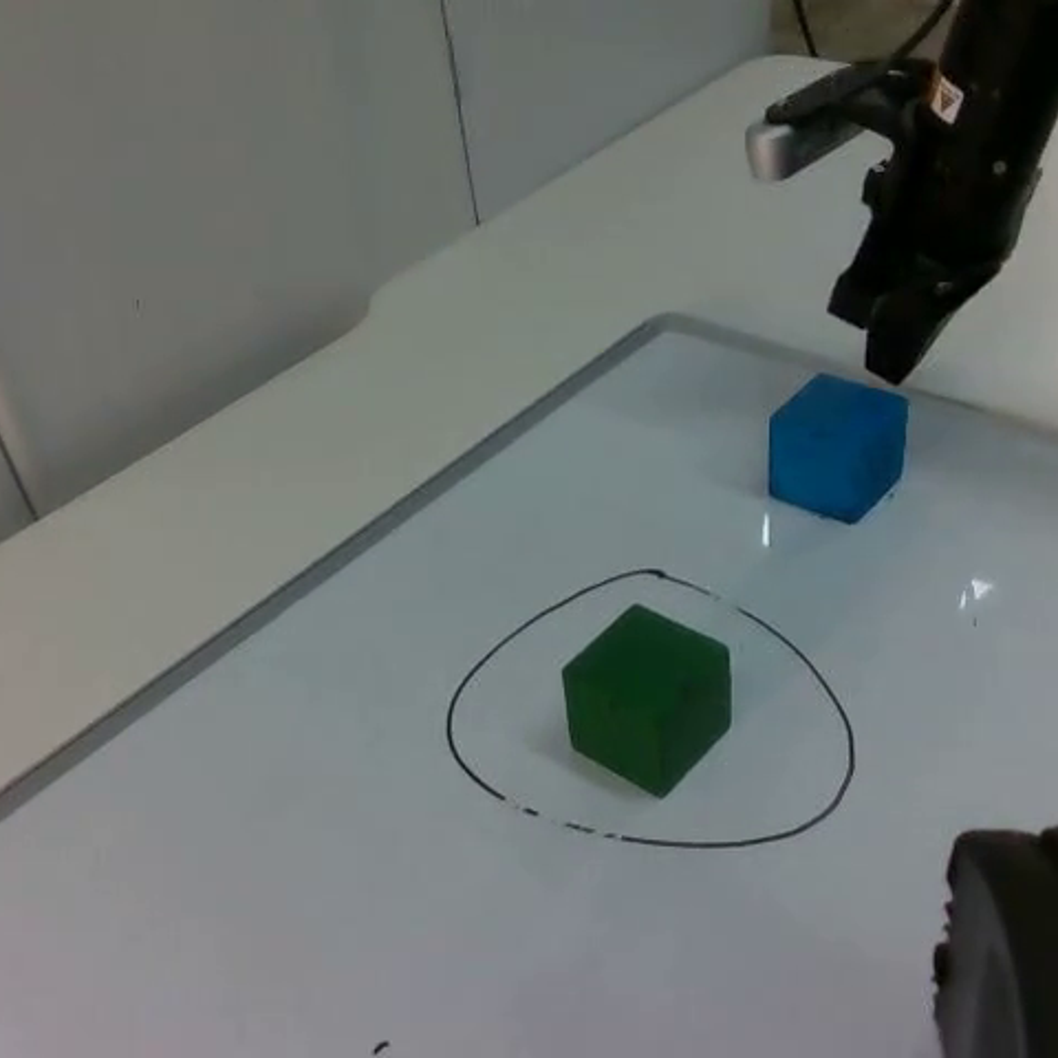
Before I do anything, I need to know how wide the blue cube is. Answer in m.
about 0.071 m
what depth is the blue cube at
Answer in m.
about 0.642 m
